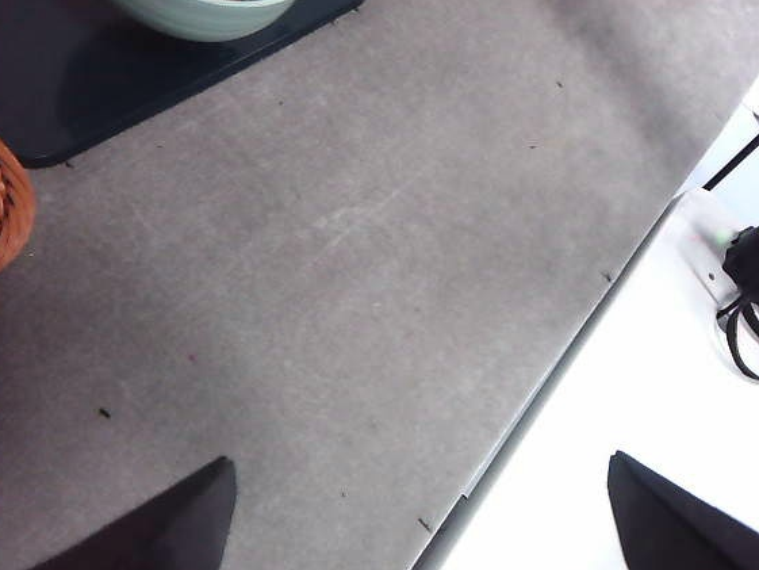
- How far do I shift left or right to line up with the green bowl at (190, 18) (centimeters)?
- 11.0 centimeters to the left
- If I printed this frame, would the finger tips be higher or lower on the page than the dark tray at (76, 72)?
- lower
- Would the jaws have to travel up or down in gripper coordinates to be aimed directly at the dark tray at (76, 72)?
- up
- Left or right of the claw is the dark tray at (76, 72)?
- left
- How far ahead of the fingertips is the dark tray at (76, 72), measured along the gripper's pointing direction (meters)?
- about 0.228 meters
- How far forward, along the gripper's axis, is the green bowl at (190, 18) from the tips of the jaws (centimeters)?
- about 21.3 centimeters
